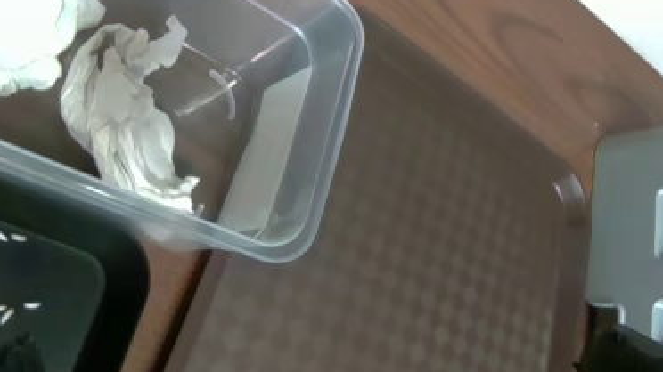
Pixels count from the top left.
Q: what is distance between the point at (11, 347) and the point at (523, 193)
[inches]
A: 17.2
Q: Please report the distance between the lens and the point at (523, 193). [inches]
A: 18.6
Q: distance camera the point at (29, 234)
[inches]
A: 10.4
Q: How far away does the point at (376, 276) sit from the point where this was shot? [inches]
A: 14.8
Q: What's the z-distance of the point at (280, 47) from the camera? [inches]
A: 12.0
Q: Would you say the point at (501, 362) is behind the point at (11, 347), depth-wise, from the camera's view? (Y/N)
A: Y
Q: I want to know how far the point at (410, 107) is from the camera. [inches]
A: 16.5
Q: Could you work out the distance between the point at (29, 234) and the point at (376, 276)? [inches]
A: 8.1
